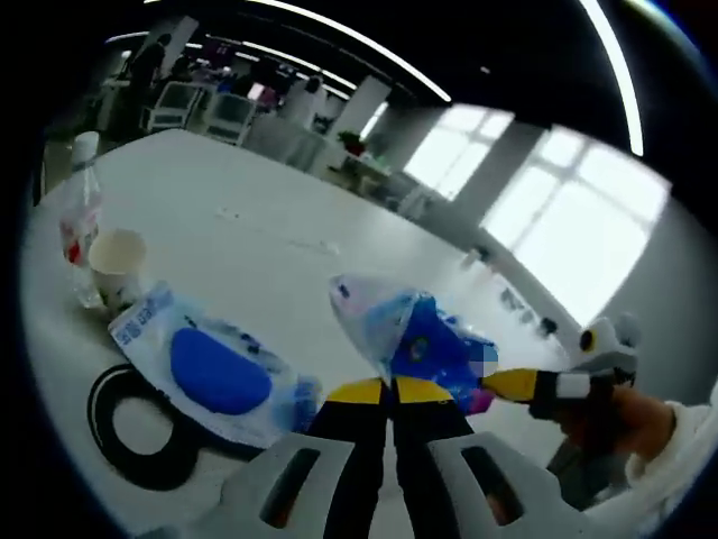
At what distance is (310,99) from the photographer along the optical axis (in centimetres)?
190.4

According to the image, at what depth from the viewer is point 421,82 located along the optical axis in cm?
368.5

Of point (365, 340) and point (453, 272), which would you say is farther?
point (453, 272)

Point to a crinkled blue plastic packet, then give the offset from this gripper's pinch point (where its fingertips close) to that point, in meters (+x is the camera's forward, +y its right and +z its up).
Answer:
[413,335], offset (0.013, 0.021, 0.016)

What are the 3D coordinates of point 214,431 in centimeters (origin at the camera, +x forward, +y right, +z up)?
(11.6, -12.6, -11.6)

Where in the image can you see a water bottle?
(76, 213)

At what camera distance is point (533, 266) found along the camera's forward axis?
2.079 meters

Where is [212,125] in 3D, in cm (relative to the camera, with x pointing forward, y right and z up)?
(155.1, -170.1, 150.9)

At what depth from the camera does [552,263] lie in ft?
6.309

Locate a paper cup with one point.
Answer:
(116, 262)

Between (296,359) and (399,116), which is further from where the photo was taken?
(399,116)

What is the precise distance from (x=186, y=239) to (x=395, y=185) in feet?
10.082

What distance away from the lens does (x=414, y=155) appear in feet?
13.524

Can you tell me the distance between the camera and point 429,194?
2.978m

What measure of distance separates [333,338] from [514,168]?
10.168 ft

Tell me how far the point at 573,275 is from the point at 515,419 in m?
2.066

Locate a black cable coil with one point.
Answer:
(126, 432)

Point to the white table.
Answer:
(252, 219)

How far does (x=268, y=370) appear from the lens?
0.216m

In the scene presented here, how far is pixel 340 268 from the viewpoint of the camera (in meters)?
0.478

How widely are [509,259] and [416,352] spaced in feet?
8.373

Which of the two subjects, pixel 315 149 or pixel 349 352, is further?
pixel 315 149
